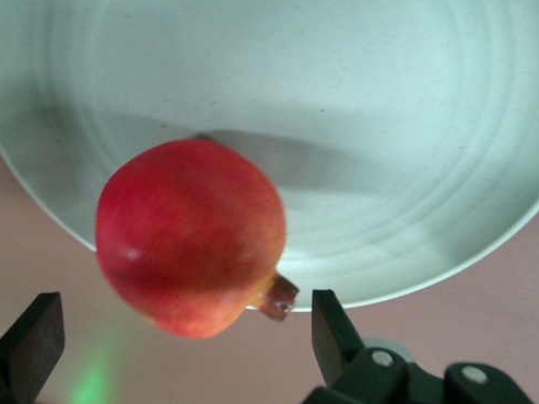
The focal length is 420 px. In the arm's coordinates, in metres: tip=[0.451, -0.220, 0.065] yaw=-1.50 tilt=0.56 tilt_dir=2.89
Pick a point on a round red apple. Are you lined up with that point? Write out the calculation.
Round red apple: at (191, 237)
Where the gripper would land: (190, 292)
Error right in the image: about -0.002 m
Error up in the image: about 0.020 m
Image right, in the arm's axes = (cos(yaw), sin(yaw)) = (cos(-1.50), sin(-1.50)) = (0.071, -0.997)
Image up, in the arm's axes = (-sin(yaw), cos(yaw)) = (0.997, 0.071)
Move = error right * image right + error up * image up = -0.002 * (0.071, -0.997) + 0.020 * (0.997, 0.071) = (0.020, 0.003) m
New position = tip + move = (0.451, -0.220) + (0.020, 0.003) = (0.471, -0.217) m
Length of the move = sqrt(0.020^2 + 0.003^2) = 0.02022 m
Lined up (within 0.02 m)? 0.02022 >= 0.02, so no
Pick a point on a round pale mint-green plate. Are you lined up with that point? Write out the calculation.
Round pale mint-green plate: at (411, 101)
Where the gripper would land: (190, 292)
Error right in the image: about 0.077 m
Error up in the image: about 0.062 m
Image right, in the arm's axes = (cos(yaw), sin(yaw)) = (cos(-1.50), sin(-1.50)) = (0.071, -0.997)
Image up, in the arm's axes = (-sin(yaw), cos(yaw)) = (0.997, 0.071)
Move = error right * image right + error up * image up = 0.077 * (0.071, -0.997) + 0.062 * (0.997, 0.071) = (0.067, -0.072) m
New position = tip + move = (0.451, -0.220) + (0.067, -0.072) = (0.518, -0.292) m
Length of the move = sqrt(0.067^2 + (-0.072)^2) = 0.098 m
Lined up (within 0.02 m)? 0.098 >= 0.02, so no
